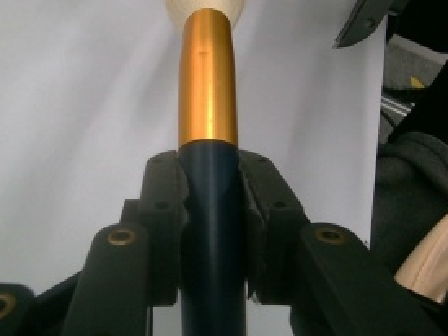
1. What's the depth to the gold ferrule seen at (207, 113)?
85 mm.
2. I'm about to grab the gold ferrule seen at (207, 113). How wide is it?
14 mm.
